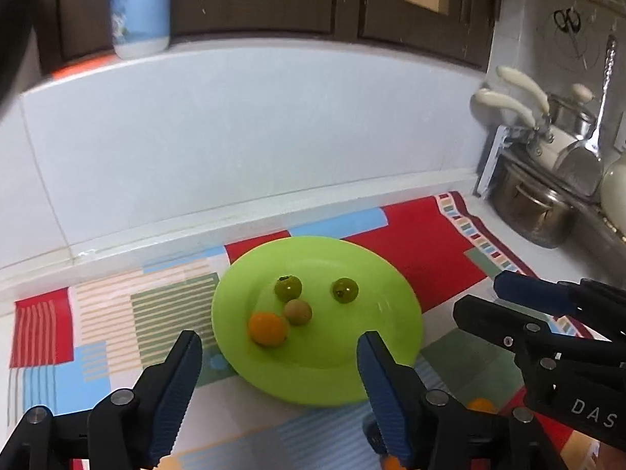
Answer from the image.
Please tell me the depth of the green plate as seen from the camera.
10.6 inches
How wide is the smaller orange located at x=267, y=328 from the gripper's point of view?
1.4 inches
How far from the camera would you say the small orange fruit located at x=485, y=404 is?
8.4 inches
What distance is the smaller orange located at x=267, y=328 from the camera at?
10.8 inches
